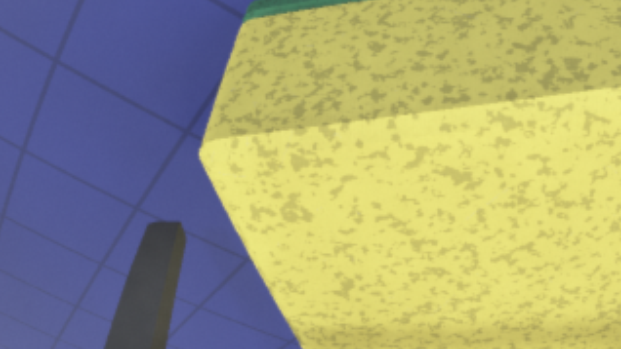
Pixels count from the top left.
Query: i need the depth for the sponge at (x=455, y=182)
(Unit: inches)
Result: 3.0 inches
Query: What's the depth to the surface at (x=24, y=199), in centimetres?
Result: 15.1 centimetres
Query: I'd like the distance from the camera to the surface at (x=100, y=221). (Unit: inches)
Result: 6.0 inches
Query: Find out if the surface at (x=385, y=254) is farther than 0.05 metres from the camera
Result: Yes
